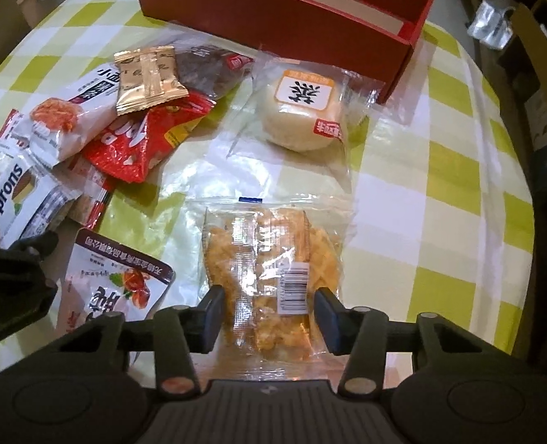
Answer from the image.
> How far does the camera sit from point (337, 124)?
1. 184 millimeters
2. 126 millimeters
1
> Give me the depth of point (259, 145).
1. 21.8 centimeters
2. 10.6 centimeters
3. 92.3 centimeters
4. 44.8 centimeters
1
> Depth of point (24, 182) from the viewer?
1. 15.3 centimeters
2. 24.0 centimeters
1
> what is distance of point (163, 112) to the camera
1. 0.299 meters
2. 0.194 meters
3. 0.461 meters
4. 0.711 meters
2
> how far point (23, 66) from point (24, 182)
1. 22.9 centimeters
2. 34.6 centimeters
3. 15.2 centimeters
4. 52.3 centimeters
1
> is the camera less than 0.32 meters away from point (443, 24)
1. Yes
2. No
2
